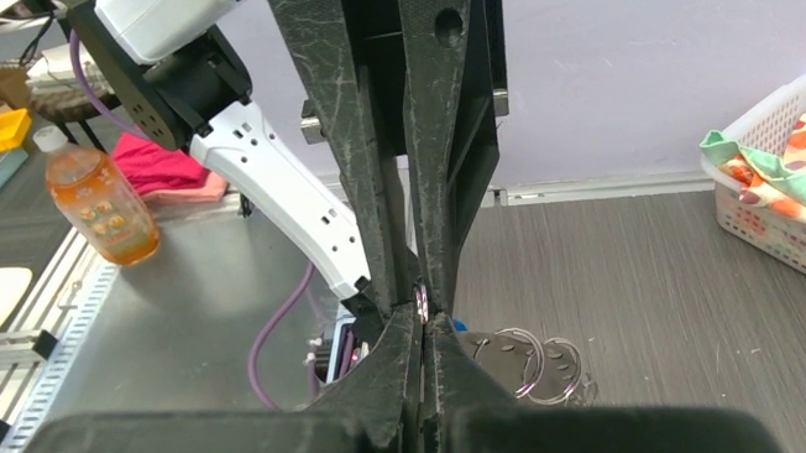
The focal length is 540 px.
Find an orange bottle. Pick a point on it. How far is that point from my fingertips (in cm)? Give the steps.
Where the fingertips would meet: at (423, 323), depth ~ 14.9 cm
Orange bottle: at (98, 206), depth ~ 67.7 cm
Forward = object depth - fingertip depth = 67.7 - 14.9 = 52.8 cm
Right of the fingertips ~ -42.6 cm
Down from the fingertips ~ -8.4 cm
Total distance = sqrt(forward**2 + right**2 + down**2) = sqrt(52.8**2 + (-42.6)**2 + (-8.4)**2) = 68.4 cm
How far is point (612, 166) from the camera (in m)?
0.803
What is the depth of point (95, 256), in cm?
78.7
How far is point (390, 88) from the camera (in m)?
0.167
